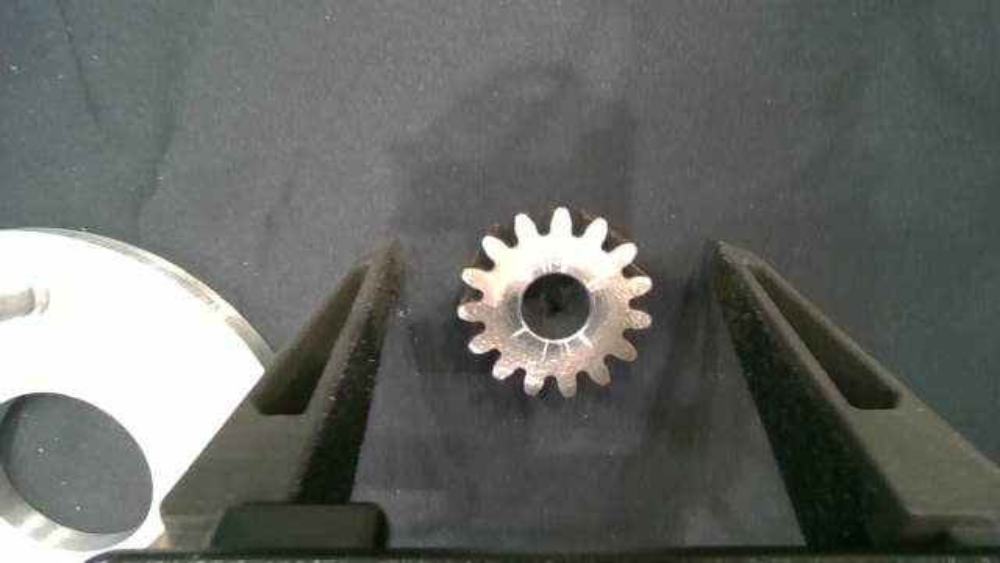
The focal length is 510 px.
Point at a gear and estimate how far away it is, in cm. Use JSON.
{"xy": [557, 257], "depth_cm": 10.8}
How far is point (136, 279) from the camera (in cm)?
12.9
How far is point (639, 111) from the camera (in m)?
0.12
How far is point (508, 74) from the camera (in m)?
0.12
